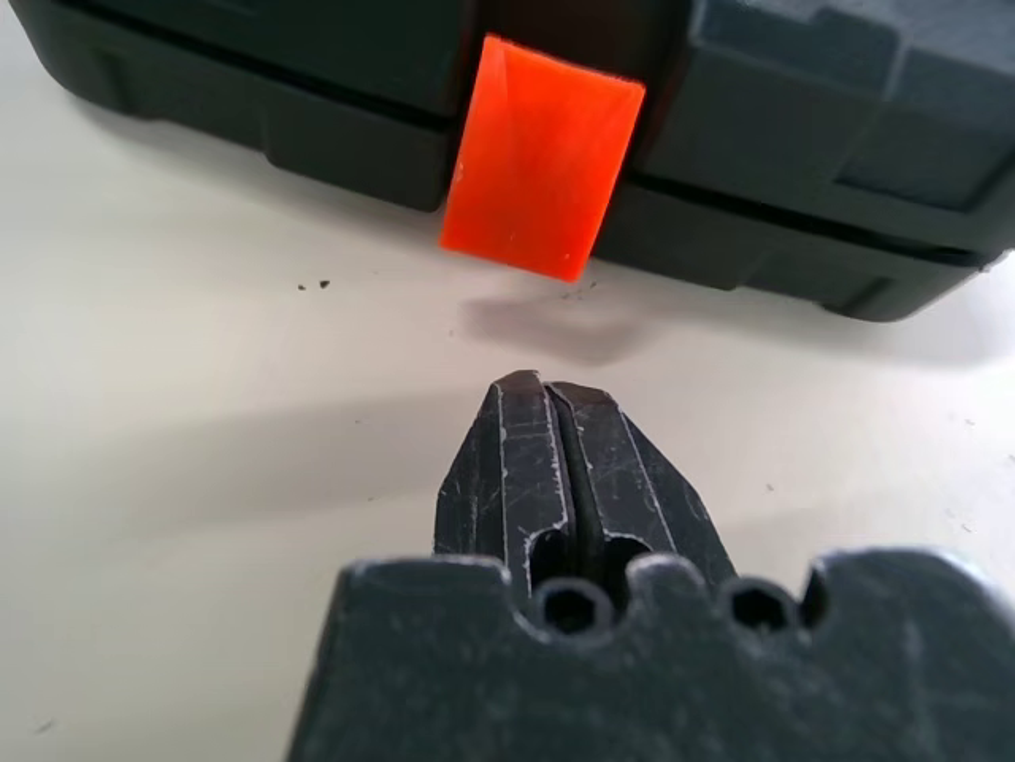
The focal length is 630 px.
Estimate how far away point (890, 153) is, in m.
0.116
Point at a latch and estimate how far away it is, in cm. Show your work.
Location: (543, 159)
Edges: (505, 264), (565, 63)
Span in the image = √((565 − 505)² + (264 − 63)²) = 210 px
Physical span ≈ 3.8 cm
Distance = focal length × physical span / span in the image = 630 × 3.8 / 210 = 11.4 cm
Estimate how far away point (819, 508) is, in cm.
13.1
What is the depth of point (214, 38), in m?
0.112
